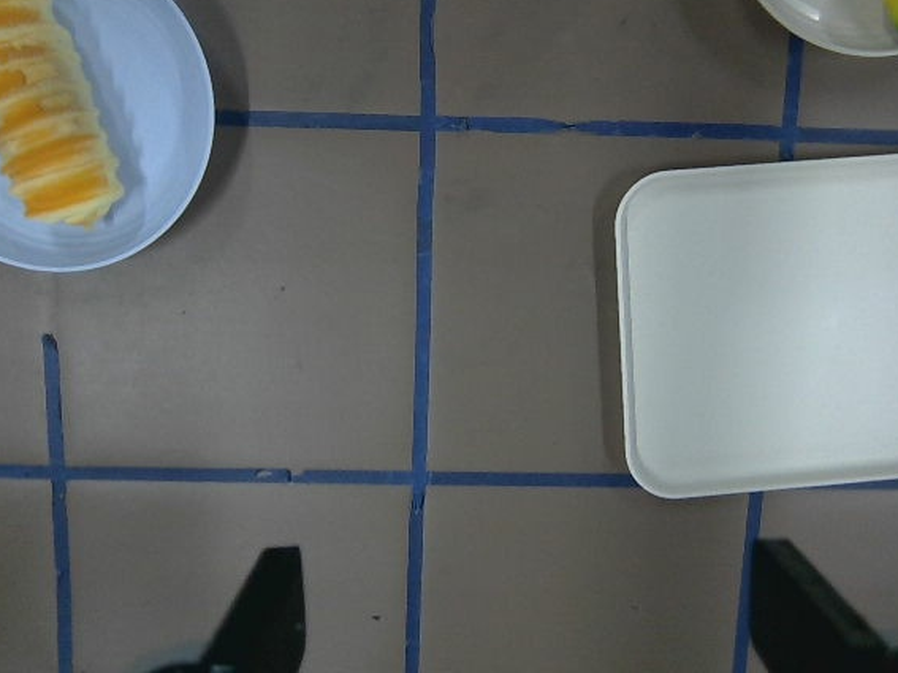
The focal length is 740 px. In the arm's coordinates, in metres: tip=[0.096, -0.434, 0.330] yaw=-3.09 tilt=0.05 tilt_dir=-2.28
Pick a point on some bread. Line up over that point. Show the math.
Bread: pixel (18, 62)
Going straight down, the gripper lands at: (470, 342)
Offset right in the picture ~ -0.257 m
Offset up in the picture ~ 0.176 m
Picture right, in the arm's axes = (cos(yaw), sin(yaw)) = (cos(-3.09), sin(-3.09)) = (-0.999, -0.052)
Picture up, in the arm's axes = (-sin(yaw), cos(yaw)) = (0.052, -0.999)
Move = offset right * picture right + offset up * picture up = -0.257 * (-0.999, -0.052) + 0.176 * (0.052, -0.999) = (0.266, -0.162) m
Goal = tip + move = (0.096, -0.434) + (0.266, -0.162) = (0.362, -0.596) m
Length of the move = sqrt(0.266**2 + (-0.162)**2) = 0.311 m
Lined up to begin with (within 0.02 m)? 0.311 >= 0.02, so no
